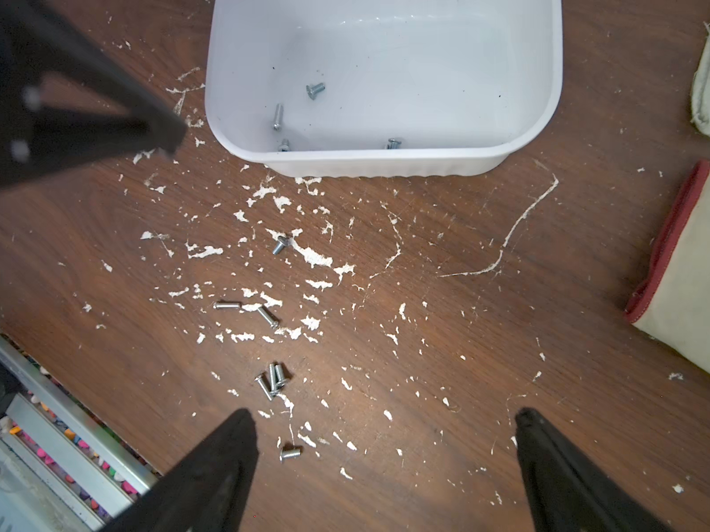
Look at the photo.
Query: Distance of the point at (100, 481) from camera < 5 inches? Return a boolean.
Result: false
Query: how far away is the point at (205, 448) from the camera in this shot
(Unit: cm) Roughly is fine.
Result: approximately 8 centimeters
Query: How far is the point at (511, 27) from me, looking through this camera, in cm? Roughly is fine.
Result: approximately 23 centimeters
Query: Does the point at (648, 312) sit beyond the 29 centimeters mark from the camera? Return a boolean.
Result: false
